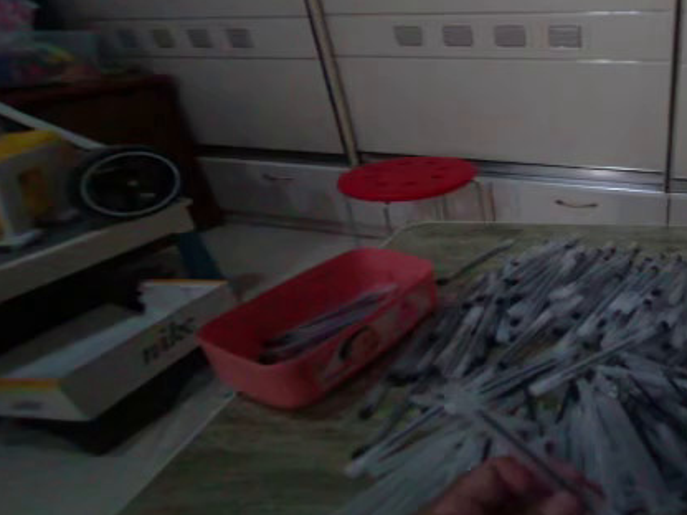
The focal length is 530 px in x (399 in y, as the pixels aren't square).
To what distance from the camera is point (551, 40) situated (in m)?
1.110

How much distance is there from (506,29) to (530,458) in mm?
1247

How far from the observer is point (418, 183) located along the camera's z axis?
1289mm

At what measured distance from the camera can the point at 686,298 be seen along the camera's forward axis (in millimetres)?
491

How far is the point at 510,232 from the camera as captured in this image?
30.43 inches

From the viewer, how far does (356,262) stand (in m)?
0.695

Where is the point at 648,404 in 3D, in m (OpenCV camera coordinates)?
(0.232, 0.165, 0.415)

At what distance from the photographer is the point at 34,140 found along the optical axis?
55.22 inches

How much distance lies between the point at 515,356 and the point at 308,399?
183 millimetres

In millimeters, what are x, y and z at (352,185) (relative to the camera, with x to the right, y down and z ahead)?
(10, -219, 1326)

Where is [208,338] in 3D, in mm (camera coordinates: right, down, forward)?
(-107, 89, 618)

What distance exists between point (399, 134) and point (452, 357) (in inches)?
48.79

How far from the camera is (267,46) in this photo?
1710 mm

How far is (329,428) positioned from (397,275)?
0.230 metres

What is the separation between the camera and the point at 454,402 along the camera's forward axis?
50.7 cm

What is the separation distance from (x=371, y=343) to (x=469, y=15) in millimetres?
1106

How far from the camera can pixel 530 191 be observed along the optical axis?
1.432 meters
